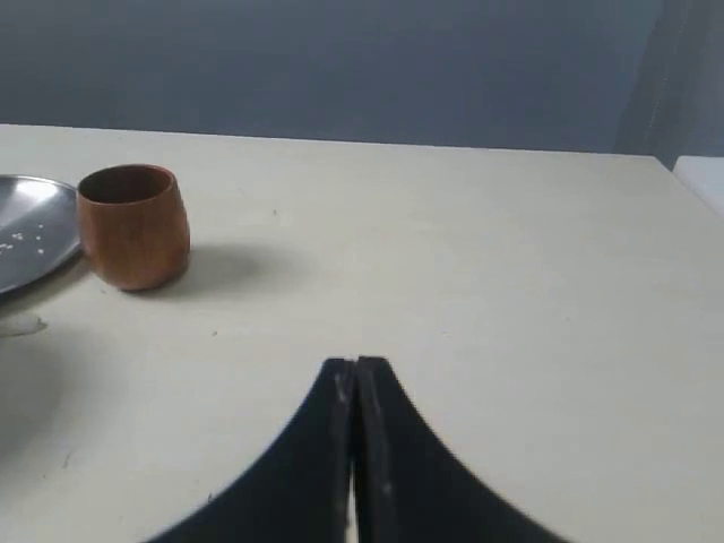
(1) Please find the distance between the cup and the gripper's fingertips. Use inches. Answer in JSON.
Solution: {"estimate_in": 12.0}
